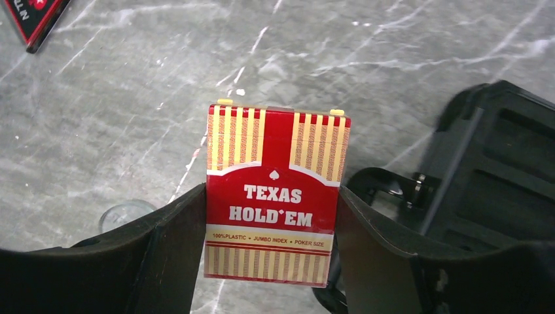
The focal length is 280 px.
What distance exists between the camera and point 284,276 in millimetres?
142

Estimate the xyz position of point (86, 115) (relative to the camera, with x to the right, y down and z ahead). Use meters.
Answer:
(-0.180, -0.037, 0.258)

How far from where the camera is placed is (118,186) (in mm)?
266

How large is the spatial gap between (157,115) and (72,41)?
3.82 inches

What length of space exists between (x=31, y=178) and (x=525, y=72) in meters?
0.478

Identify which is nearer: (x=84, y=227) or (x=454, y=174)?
(x=454, y=174)

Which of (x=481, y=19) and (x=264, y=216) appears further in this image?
(x=481, y=19)

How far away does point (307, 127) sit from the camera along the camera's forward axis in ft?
0.416

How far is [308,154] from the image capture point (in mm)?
129

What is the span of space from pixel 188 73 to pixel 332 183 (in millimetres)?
187

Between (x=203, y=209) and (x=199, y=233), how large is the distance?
11mm

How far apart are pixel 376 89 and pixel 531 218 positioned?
0.587ft

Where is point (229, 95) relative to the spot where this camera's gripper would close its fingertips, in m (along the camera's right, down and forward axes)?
(-0.043, -0.074, 0.111)

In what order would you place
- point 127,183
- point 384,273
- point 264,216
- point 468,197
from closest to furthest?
point 384,273 < point 264,216 < point 468,197 < point 127,183

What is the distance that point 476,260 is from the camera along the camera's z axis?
0.041m

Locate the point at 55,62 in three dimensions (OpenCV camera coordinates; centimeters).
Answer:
(-20.4, -8.4, 25.2)

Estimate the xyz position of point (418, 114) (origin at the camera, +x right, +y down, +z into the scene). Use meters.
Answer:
(0.129, -0.039, 0.269)

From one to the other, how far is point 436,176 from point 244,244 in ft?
0.573

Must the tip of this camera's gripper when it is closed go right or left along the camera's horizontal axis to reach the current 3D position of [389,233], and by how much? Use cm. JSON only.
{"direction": "right", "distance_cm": 3.8}

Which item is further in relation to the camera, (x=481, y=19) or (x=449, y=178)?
(x=481, y=19)

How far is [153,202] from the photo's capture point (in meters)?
0.269

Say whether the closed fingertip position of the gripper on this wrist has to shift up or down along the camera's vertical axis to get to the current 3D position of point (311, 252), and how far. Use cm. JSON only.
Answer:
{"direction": "down", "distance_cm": 2.9}

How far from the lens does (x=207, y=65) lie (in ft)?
0.843

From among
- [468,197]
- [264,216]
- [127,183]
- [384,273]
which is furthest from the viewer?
[127,183]

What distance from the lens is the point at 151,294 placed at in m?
0.081

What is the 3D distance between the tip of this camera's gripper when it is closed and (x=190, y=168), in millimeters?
143

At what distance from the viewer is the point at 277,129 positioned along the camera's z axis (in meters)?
0.127
